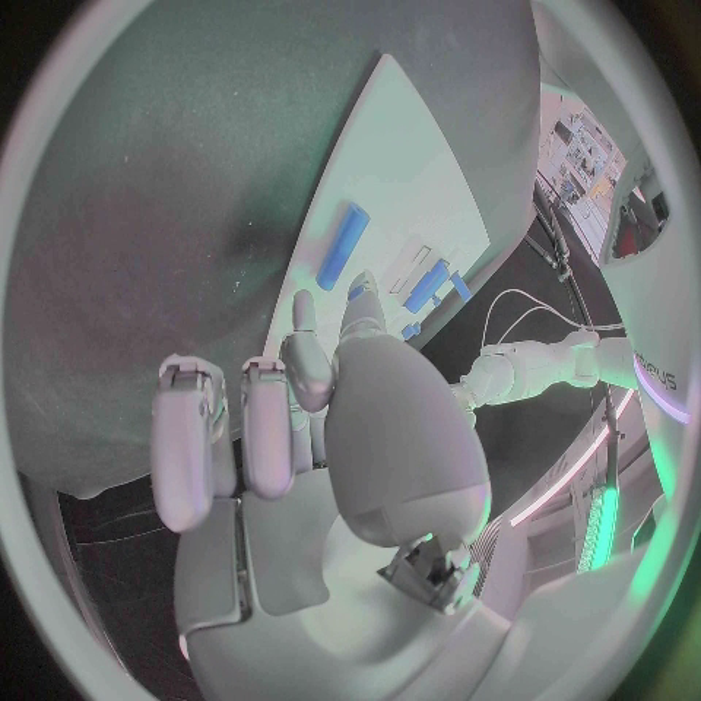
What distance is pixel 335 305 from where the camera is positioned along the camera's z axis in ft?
0.62

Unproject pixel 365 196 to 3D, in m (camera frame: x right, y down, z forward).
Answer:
(0.014, -0.078, 0.111)

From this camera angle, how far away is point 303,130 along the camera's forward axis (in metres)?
0.07

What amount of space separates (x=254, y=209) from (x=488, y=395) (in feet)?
1.65

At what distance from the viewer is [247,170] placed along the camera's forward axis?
6.9cm

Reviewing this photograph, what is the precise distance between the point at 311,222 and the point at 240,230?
0.04 m

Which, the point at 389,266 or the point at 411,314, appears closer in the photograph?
the point at 389,266

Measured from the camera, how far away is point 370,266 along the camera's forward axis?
0.17 meters

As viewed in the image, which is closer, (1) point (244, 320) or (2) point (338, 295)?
(1) point (244, 320)

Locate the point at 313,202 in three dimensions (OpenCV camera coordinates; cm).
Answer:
(-1.7, -6.7, 9.9)

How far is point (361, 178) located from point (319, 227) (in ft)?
0.11

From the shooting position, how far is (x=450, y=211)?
168 mm

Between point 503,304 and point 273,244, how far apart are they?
84.2 cm

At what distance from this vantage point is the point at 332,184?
94 mm

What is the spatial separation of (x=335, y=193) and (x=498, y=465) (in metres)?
1.31

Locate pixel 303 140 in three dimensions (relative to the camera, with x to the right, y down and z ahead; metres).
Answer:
(-0.019, -0.079, 0.072)

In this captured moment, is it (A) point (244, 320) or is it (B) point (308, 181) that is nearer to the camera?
(B) point (308, 181)

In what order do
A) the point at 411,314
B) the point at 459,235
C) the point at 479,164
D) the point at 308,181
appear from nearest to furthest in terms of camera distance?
the point at 308,181
the point at 479,164
the point at 459,235
the point at 411,314

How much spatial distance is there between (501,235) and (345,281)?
416mm

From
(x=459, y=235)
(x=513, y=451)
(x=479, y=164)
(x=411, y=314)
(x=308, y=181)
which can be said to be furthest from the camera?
(x=513, y=451)

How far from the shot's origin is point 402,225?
0.492ft

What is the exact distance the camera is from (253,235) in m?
0.10

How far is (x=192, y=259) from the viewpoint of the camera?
0.08m
